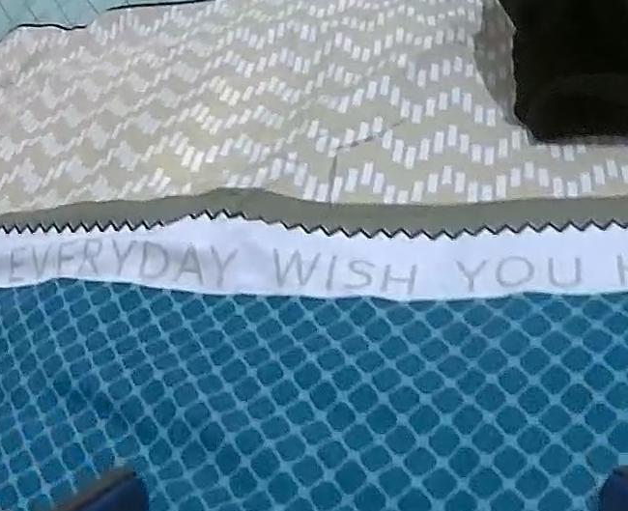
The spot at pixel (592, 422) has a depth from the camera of 20.3 centimetres.
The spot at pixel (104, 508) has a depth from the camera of 11.4 centimetres.
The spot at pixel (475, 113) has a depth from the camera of 33.4 centimetres.
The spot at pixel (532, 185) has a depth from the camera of 28.6 centimetres.
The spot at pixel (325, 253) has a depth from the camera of 28.2 centimetres.
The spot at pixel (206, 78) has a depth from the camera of 41.1 centimetres.
